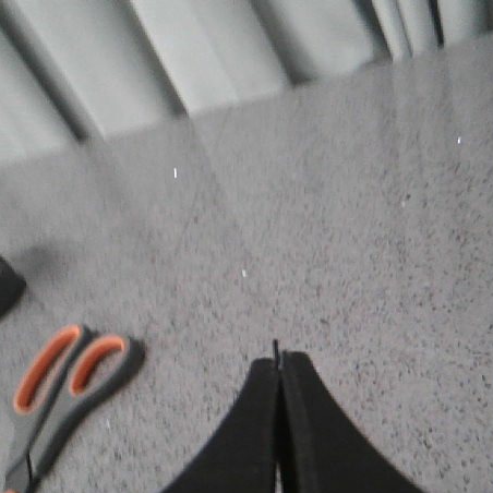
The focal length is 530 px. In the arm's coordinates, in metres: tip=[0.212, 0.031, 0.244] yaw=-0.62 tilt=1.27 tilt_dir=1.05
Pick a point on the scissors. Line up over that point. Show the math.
Scissors: at (46, 417)
Where the gripper would land: below the image
Error right in the image ≈ -0.183 m
Error up in the image ≈ 0.114 m
Image right, in the arm's axes = (cos(yaw), sin(yaw)) = (cos(-0.62), sin(-0.62)) = (0.814, -0.581)
Image up, in the arm's axes = (-sin(yaw), cos(yaw)) = (0.581, 0.814)
Move = error right × image right + error up × image up = -0.183 × (0.814, -0.581) + 0.114 × (0.581, 0.814) = (-0.083, 0.199) m
New position = tip + move = (0.212, 0.031) + (-0.083, 0.199) = (0.129, 0.230) m
Distance to move = √((-0.083)² + 0.199²) = 0.216 m
Lined up to begin with (within 0.02 m)? 0.216 ≥ 0.02, so no
